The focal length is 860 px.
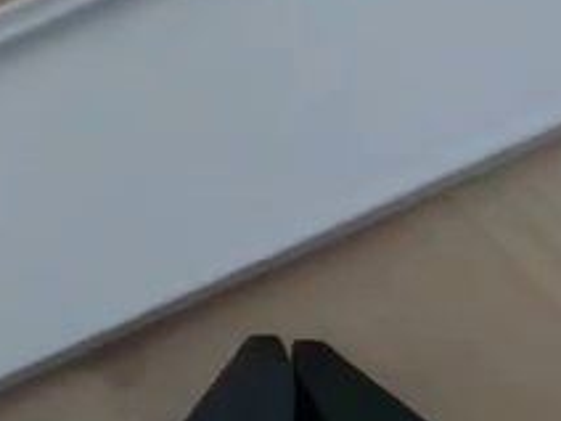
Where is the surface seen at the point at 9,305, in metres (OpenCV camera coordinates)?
(-0.039, 0.014, 0.121)

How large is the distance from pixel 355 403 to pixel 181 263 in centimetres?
4.6

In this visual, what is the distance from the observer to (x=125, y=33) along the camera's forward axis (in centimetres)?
13.6

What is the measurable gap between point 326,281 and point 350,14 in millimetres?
43

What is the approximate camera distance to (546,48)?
13.3 centimetres

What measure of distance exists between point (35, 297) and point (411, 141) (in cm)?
5.9

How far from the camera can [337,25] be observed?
0.445 ft

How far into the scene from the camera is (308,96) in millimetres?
132

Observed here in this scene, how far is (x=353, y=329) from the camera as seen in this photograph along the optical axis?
12.0cm

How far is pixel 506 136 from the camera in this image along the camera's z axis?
129 mm

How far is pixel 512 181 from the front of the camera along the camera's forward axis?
5.01 inches

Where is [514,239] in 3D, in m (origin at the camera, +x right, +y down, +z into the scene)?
(0.032, 0.004, 0.124)

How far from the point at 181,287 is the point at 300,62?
0.129 ft

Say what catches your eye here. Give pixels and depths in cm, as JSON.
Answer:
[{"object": "plain white strip", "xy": [215, 67], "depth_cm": 13.3}]

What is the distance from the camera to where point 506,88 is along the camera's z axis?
0.13m
